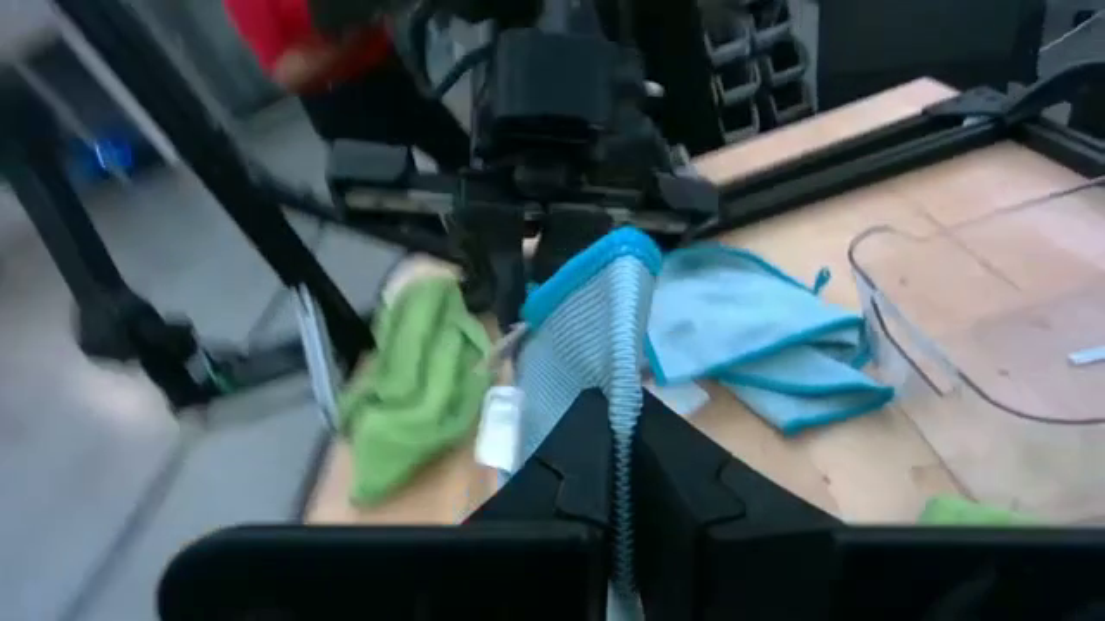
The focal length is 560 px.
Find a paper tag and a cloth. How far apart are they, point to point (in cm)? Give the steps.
Paper tag: pixel (684, 397), depth ≈ 44.4 cm
Cloth: pixel (411, 395), depth ≈ 52.7 cm
Gap across the image ≈ 23.8 cm
Depth gap = 52.7 - 44.4 = 8.3 cm
Distance = √(gap across the image² + depth gap²) = √(23.8² + 8.3²) = 25.2 cm
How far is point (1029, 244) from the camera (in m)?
0.438
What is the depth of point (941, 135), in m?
0.562
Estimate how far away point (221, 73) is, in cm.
511.7
